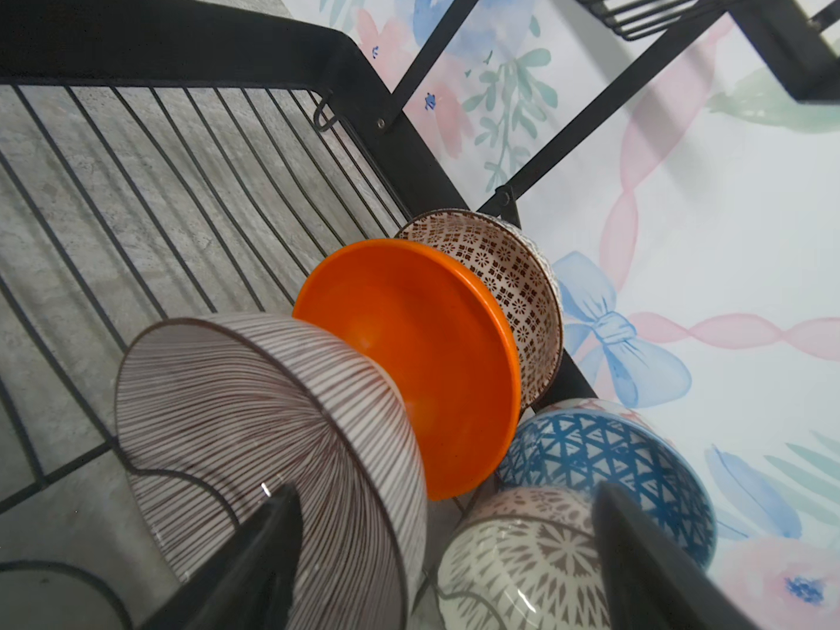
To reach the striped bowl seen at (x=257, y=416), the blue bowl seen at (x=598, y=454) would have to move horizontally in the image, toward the left.
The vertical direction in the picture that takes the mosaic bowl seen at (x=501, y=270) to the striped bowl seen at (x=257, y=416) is down.
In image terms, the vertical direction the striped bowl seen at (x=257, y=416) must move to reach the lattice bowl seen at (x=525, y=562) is down.
